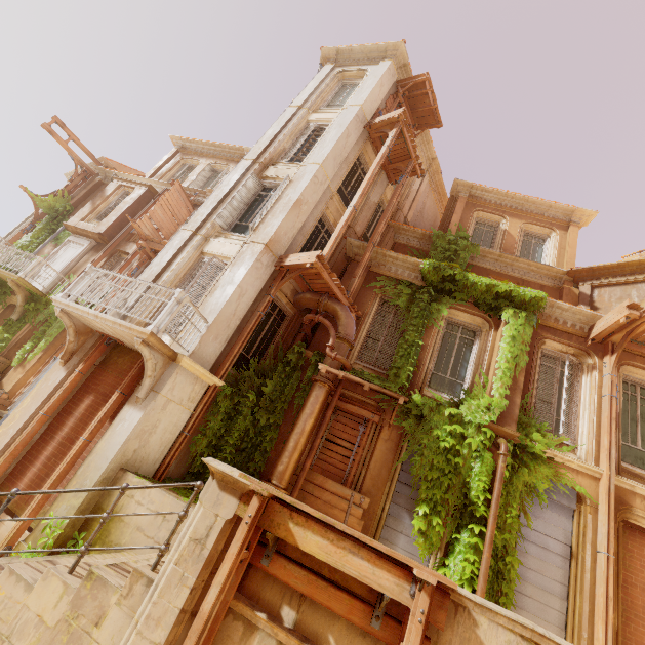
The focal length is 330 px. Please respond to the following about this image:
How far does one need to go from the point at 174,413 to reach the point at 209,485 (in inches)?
161

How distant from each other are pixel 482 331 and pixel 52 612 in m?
11.1

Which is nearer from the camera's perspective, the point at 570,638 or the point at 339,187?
the point at 570,638

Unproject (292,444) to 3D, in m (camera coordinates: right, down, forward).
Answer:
(-0.73, 2.97, 7.98)

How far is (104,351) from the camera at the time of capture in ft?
26.8

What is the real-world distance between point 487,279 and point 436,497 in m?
6.75

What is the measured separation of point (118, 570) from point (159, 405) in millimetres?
3632

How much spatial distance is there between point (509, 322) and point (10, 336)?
1933cm

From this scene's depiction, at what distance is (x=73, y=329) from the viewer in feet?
26.4

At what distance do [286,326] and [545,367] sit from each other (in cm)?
808

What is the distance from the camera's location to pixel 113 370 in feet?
26.9

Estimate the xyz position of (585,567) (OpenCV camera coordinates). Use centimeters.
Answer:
(592, 553, 739)

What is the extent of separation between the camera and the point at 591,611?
6958mm

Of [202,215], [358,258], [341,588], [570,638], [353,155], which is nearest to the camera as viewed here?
[341,588]

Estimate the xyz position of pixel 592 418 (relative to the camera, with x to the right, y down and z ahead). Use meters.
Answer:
(7.36, 2.63, 8.96)

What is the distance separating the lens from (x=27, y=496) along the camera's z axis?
6784mm

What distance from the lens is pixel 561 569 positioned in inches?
296

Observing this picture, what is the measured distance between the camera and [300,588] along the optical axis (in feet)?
11.1

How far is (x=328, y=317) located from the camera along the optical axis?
1059 centimetres

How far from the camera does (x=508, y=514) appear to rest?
25.2 ft

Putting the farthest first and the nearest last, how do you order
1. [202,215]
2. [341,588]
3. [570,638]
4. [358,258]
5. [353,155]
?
[353,155] > [358,258] > [202,215] > [570,638] > [341,588]

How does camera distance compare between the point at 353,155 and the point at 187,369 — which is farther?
the point at 353,155

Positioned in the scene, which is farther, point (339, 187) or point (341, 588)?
point (339, 187)
